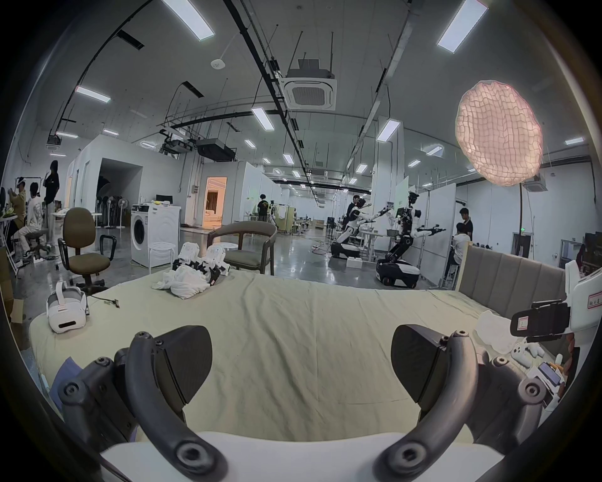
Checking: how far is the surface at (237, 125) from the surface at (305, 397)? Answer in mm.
Roughly 8131 millimetres
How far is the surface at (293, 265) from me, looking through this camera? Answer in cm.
Roughly 331 centimetres
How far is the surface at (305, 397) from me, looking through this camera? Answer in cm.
Roughly 28 centimetres
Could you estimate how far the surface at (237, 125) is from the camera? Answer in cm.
Roughly 602 centimetres
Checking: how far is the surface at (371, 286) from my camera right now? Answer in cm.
Roughly 245 centimetres
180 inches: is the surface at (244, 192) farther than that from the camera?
Yes
